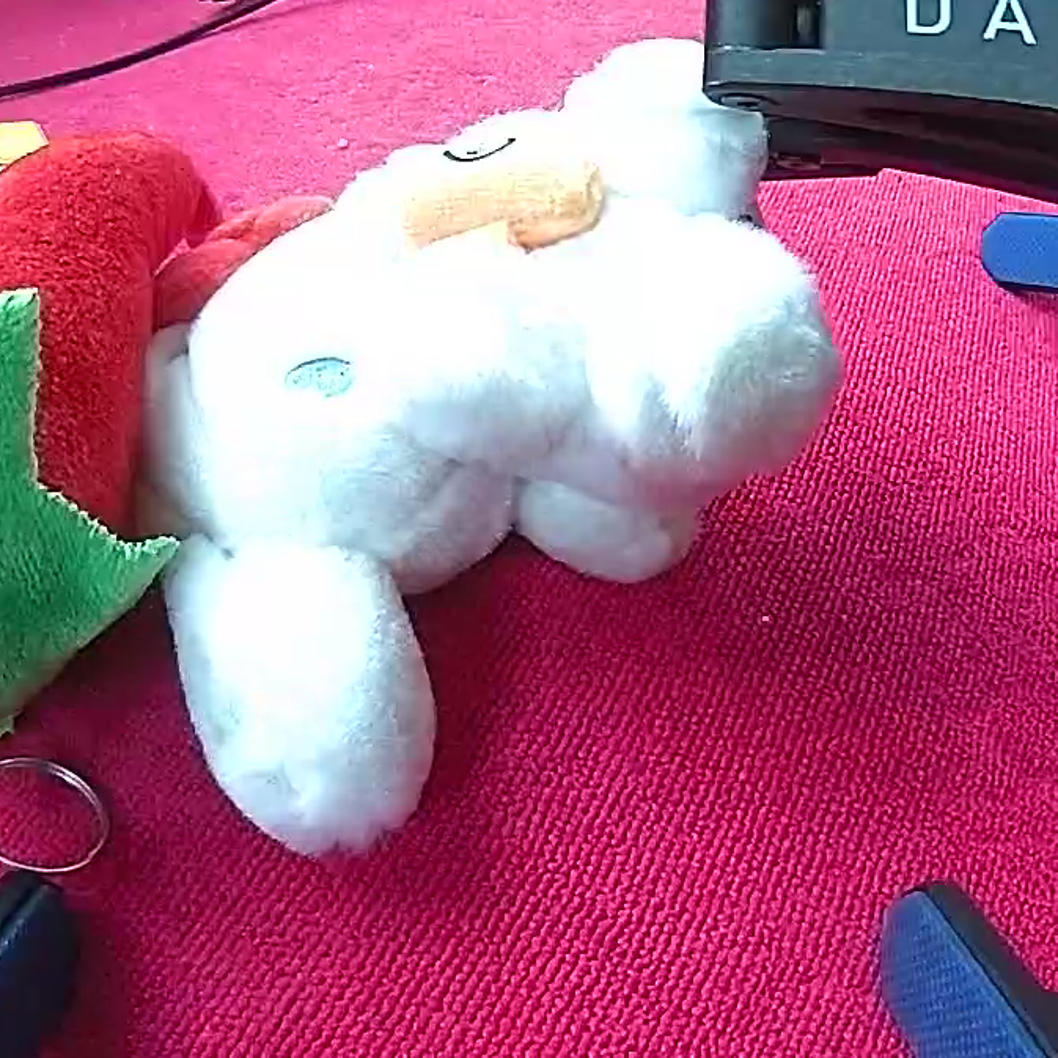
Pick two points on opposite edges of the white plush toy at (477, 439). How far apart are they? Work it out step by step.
True size ~ 6.4 cm
Opposite edges: (286, 235), (610, 580)
Size in pixels = sqrt((610 - 286)**2 + (580 - 235)**2) = 473 px
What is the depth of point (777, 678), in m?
0.132
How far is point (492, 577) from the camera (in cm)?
14.2
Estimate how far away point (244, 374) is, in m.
0.111
